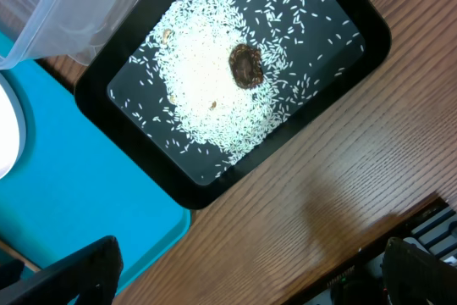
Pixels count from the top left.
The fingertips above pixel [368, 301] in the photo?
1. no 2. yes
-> 2
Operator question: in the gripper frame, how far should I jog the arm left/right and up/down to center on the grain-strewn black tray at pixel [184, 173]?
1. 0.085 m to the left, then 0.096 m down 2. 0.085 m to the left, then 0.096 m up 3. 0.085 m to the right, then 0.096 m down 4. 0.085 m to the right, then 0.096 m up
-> 1
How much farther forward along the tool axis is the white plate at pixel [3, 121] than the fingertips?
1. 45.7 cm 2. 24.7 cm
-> 2
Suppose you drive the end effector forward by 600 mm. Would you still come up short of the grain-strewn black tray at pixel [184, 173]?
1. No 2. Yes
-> 1
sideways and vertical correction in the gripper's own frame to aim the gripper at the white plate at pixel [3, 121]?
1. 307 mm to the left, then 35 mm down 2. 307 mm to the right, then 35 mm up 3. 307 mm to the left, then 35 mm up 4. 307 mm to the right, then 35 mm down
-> 1
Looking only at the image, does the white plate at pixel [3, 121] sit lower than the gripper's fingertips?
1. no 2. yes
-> 1
